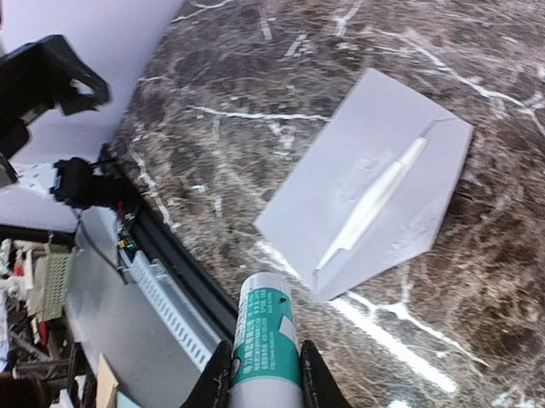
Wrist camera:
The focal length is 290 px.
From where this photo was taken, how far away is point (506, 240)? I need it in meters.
0.183 m
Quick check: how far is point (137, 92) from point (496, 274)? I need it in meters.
0.714 m
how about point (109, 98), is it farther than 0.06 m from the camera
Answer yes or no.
yes
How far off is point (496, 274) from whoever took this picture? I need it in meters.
0.184 m
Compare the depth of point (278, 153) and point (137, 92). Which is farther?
point (137, 92)
